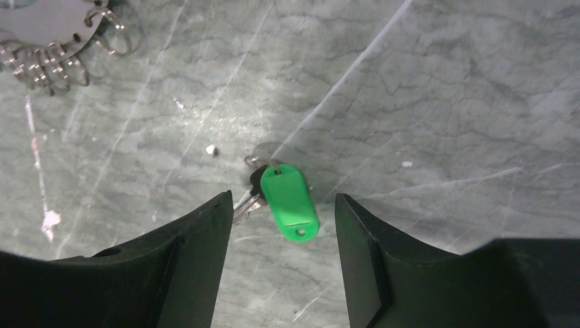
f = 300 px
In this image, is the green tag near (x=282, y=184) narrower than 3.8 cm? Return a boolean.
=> True
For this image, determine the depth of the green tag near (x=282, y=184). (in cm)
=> 15.2 cm
